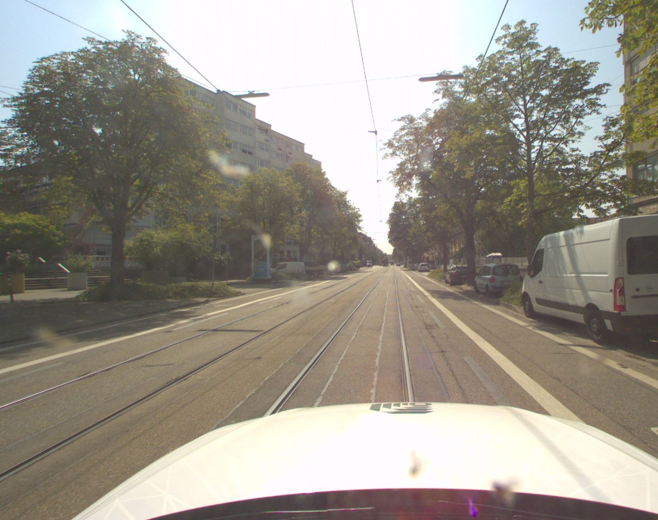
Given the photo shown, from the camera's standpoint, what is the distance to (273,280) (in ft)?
116

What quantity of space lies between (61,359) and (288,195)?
27.7 meters

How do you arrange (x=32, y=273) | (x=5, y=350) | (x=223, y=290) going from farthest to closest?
(x=32, y=273) > (x=223, y=290) > (x=5, y=350)

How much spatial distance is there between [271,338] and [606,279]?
267 inches

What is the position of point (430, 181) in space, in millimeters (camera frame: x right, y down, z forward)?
(6976, -5193, 24554)

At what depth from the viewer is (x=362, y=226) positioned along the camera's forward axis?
7449 cm

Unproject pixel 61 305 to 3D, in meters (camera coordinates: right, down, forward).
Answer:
(-9.36, 1.63, 15.56)

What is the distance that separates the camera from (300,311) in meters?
12.6

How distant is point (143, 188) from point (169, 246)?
1255 cm

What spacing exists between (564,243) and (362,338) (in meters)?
5.27

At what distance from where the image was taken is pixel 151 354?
7.15 metres

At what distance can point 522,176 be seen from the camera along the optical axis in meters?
12.3

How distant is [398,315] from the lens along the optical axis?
1102 centimetres

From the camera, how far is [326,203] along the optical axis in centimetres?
4607

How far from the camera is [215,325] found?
10.4 m

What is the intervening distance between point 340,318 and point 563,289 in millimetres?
5817

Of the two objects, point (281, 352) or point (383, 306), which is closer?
point (281, 352)

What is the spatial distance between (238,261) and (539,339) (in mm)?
35446

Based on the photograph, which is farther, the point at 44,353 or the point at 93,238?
the point at 93,238

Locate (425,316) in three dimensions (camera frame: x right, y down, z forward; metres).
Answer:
(2.84, 1.61, 10.60)

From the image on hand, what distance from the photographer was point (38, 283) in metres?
25.7

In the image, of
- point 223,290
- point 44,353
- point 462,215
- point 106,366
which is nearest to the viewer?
point 106,366

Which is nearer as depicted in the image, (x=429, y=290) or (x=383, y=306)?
(x=383, y=306)
